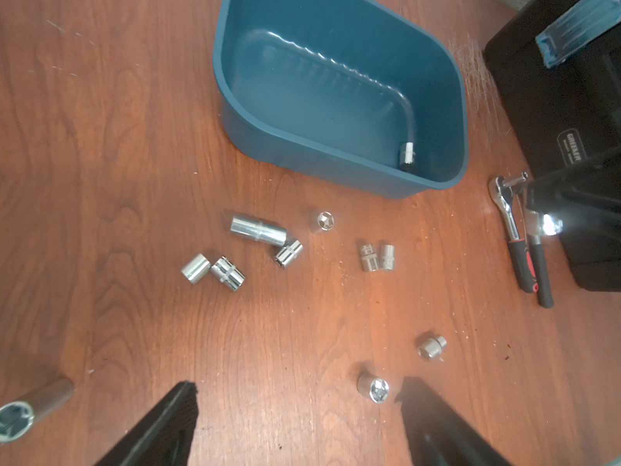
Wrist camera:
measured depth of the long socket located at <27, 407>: 128 mm
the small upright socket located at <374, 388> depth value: 235 mm
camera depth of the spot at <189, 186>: 224 mm
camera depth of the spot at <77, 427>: 167 mm
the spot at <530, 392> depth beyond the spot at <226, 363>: 121 mm
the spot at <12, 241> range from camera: 173 mm
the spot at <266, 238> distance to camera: 226 mm
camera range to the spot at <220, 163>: 238 mm
